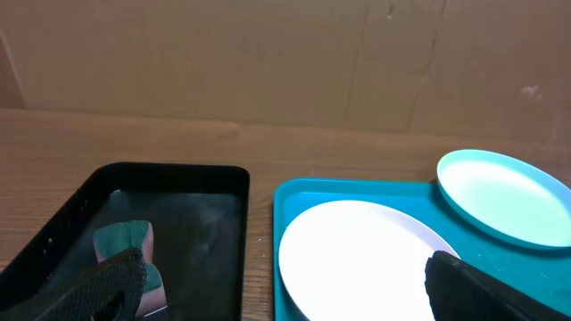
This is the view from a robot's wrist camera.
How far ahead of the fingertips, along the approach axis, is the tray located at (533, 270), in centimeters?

16.0 centimeters from the fingertips.

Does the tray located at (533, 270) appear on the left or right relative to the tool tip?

Confirmed: right.

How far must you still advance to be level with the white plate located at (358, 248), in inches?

Roughly 6.9 inches.

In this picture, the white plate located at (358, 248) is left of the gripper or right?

Should be right.

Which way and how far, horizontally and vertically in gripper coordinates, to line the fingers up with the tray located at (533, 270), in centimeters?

The sideways and vertical offset from the gripper's axis to the tray located at (533, 270) is 27.2 centimeters to the right and 17.5 centimeters down.

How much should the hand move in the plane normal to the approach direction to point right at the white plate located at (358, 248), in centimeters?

You'd move 7.9 centimeters to the right and 15.5 centimeters down.

